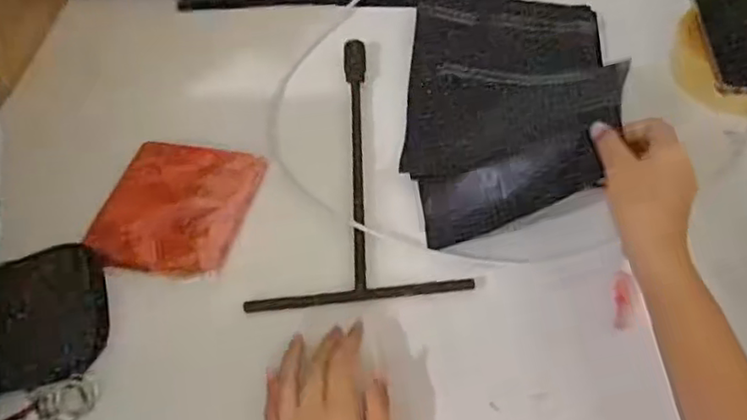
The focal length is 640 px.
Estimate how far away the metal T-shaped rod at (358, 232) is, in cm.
60.3
